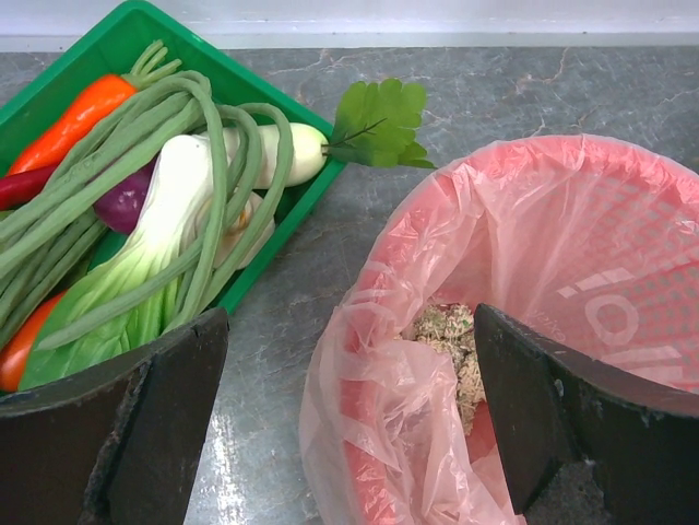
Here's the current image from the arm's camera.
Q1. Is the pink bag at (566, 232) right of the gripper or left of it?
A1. right

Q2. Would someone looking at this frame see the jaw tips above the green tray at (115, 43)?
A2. no

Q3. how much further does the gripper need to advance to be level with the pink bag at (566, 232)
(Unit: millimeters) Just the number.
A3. 104

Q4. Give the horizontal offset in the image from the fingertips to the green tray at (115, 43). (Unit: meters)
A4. left by 0.21

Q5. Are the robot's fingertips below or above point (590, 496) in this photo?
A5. above

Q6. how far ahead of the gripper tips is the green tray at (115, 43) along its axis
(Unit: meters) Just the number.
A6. 0.32

